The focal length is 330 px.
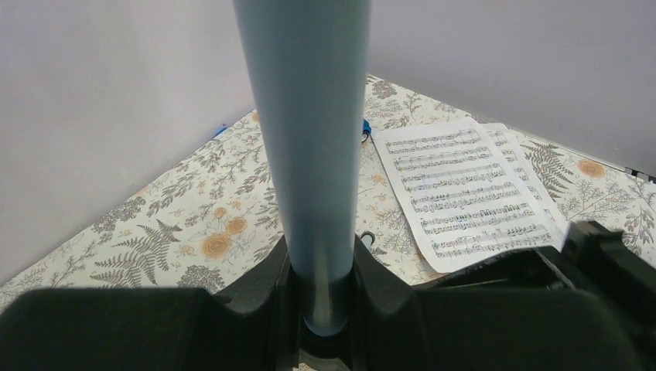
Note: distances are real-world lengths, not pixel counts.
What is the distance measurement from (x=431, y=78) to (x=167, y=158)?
0.562 m

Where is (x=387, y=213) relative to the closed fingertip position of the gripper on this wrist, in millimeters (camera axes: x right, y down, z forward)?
(89, 19, 356)

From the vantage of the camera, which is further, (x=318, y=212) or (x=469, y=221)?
(x=469, y=221)

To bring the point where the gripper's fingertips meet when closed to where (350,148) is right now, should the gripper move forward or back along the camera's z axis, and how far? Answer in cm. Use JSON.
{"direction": "back", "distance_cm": 8.9}

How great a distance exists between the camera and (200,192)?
534mm

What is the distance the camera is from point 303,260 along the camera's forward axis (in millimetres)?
87

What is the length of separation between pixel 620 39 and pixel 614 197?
24.5cm

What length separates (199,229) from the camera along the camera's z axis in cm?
49.1

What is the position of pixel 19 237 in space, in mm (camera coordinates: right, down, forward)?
(-406, 64, 431)

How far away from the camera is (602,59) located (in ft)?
1.762

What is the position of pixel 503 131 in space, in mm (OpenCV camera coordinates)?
(322, -107, 614)

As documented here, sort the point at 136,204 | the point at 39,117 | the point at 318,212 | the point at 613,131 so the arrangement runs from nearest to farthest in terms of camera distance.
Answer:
the point at 318,212, the point at 39,117, the point at 136,204, the point at 613,131

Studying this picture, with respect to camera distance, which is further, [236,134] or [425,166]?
[236,134]

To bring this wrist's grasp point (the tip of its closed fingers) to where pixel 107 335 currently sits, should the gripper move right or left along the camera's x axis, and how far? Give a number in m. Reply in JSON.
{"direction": "left", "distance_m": 0.019}

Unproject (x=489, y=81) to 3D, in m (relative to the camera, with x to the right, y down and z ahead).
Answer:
(0.320, -0.216, 0.662)

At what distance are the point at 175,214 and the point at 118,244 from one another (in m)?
0.085

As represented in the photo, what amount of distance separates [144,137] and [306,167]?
1.757 ft

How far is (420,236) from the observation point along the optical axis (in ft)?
1.562

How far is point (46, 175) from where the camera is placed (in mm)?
422

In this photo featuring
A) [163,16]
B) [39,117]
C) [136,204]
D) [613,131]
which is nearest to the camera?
[39,117]

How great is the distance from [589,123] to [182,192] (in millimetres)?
730

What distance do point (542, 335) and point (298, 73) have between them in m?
0.043

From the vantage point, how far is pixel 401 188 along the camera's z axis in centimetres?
53.3

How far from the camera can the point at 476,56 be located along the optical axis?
647 mm

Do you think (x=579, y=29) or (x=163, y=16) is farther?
(x=579, y=29)

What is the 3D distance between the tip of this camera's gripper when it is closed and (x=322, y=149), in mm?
94

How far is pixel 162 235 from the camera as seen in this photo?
1.588ft
